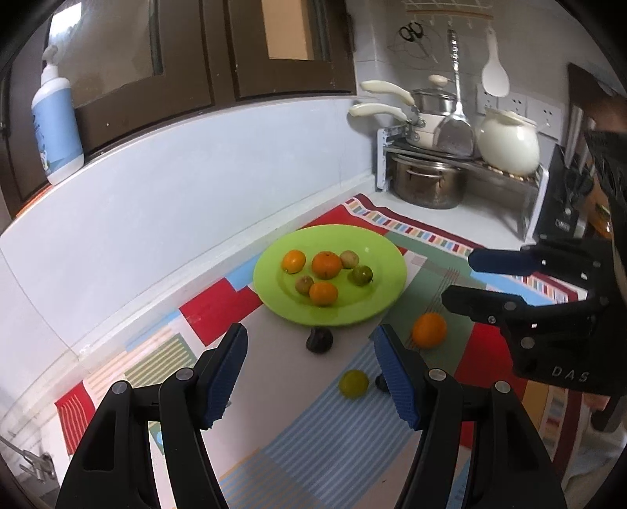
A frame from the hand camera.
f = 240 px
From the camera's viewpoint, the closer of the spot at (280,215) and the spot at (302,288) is the spot at (302,288).
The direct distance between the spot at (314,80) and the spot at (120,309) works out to 54.5 centimetres.
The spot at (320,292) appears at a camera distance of 28.5 centimetres.
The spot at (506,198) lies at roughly 48.9 centimetres from the camera.
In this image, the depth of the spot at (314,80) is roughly 40.0 centimetres.
